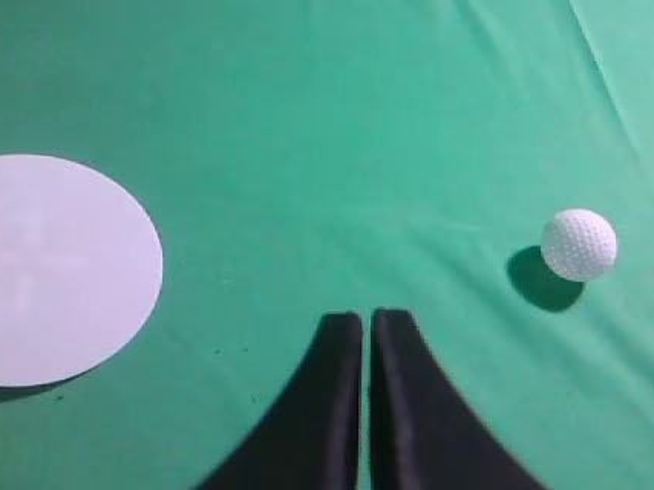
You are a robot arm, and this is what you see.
<question>In which horizontal direction must the white round plate at pixel column 19, row 264 be translated to be centred in the frame?
A: right
B: left</question>
<answer>A</answer>
<question>Where is the golf ball relative to the white round plate at pixel column 19, row 264 in the image, left or right?
A: left
B: right</question>
<answer>B</answer>
<question>If the gripper moves 10 cm straight forward, do its fingertips undershoot the position level with the golf ball?
A: No
B: Yes</question>
<answer>B</answer>
